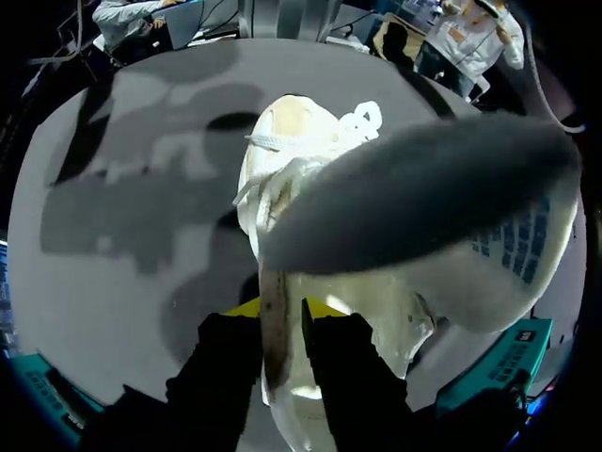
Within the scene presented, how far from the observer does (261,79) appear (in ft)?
0.682

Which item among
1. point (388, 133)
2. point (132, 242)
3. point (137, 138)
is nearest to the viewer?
point (132, 242)

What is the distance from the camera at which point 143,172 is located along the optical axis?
162 millimetres

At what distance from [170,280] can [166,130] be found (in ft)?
0.541

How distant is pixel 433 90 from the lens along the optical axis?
283mm

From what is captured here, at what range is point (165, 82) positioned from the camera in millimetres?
189

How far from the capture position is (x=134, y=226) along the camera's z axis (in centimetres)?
15.1

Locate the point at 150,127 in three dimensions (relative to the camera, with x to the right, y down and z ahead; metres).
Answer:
(-0.176, -0.119, 0.173)

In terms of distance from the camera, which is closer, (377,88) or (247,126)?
(247,126)

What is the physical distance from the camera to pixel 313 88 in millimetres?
216

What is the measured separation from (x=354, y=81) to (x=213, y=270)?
0.311 metres

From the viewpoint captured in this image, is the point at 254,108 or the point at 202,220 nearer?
the point at 202,220

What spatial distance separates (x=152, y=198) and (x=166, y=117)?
108mm

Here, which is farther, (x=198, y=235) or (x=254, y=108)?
(x=254, y=108)

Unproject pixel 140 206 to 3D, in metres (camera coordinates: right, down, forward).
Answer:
(-0.155, -0.019, 0.156)

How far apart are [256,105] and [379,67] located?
0.266 metres

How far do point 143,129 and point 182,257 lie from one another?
172 mm

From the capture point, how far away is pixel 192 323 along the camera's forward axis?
0.470 ft

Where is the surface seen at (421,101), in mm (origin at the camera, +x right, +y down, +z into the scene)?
(234, -229, 258)

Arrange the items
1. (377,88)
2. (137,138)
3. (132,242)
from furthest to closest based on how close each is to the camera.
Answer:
(377,88) → (137,138) → (132,242)

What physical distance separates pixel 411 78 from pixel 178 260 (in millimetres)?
496

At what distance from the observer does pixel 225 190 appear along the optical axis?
17.2cm

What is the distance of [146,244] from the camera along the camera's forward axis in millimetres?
150
